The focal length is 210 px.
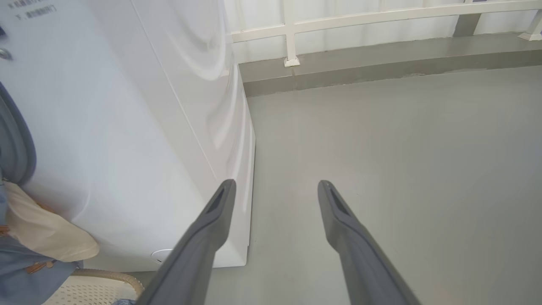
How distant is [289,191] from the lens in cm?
53.1

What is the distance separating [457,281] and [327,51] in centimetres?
96.5

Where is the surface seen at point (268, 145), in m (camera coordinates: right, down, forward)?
(-0.003, -0.020, 0.672)

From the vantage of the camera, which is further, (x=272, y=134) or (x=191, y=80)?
(x=272, y=134)

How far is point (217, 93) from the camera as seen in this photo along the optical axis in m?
0.327

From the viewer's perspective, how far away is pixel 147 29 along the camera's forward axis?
0.159 metres

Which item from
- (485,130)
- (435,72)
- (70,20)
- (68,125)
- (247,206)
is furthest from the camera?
(435,72)

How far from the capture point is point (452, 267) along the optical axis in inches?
13.94

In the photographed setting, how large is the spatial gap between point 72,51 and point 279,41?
914 millimetres

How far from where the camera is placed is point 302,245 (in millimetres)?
425

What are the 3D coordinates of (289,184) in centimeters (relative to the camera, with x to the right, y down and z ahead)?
(5.1, 8.3, 54.8)

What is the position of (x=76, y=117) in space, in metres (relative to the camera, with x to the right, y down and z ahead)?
(-0.147, -0.026, 0.154)

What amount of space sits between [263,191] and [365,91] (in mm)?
589

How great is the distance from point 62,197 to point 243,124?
34.6cm

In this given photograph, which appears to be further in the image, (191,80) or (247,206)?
(247,206)

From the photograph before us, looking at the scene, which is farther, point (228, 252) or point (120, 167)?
point (228, 252)

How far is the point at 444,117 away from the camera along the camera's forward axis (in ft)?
2.100

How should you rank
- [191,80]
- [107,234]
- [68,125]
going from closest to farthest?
[68,125], [191,80], [107,234]

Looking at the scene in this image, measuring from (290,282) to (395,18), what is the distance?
0.989 m

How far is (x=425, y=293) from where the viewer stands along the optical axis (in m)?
0.334

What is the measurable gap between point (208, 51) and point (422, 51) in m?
0.987

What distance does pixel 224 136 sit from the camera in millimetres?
341

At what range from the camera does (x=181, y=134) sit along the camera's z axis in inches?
7.91
